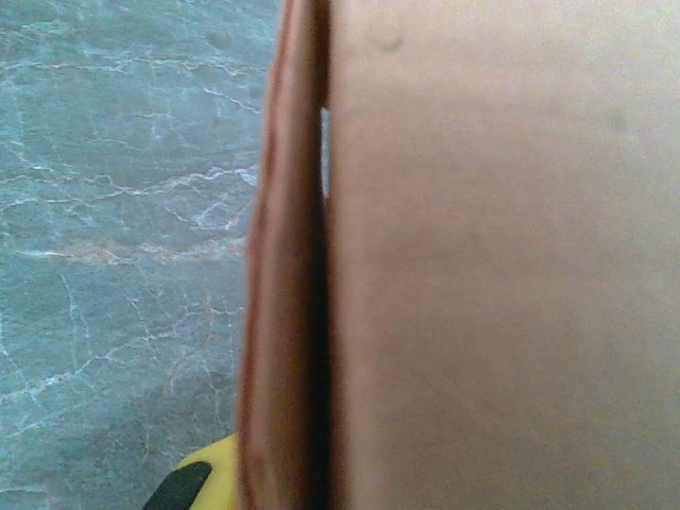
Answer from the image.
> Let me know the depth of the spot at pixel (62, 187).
Roughly 172 millimeters.
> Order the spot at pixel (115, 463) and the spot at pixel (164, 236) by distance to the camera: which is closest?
The spot at pixel (115, 463) sits closer.
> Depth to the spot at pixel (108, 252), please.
Depth: 171 millimeters.
